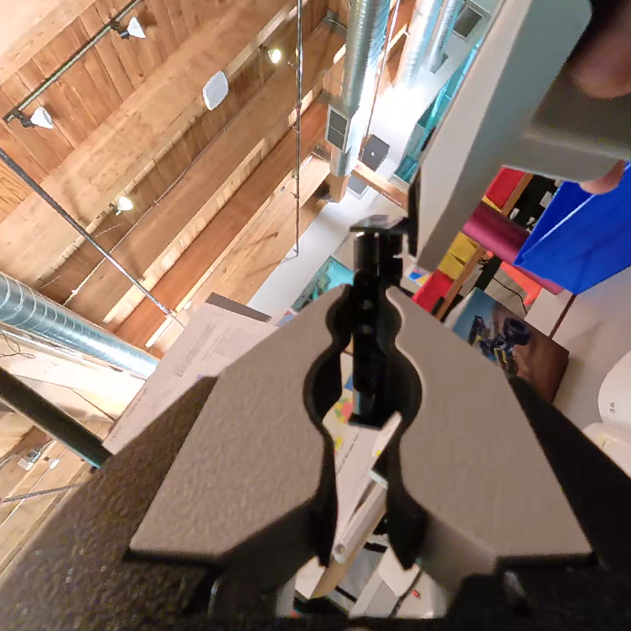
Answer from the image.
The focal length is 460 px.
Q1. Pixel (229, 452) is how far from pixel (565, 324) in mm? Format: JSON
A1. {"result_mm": 649}

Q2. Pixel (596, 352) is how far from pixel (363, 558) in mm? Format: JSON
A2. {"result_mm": 1548}

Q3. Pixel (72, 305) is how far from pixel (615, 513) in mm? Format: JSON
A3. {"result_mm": 5060}

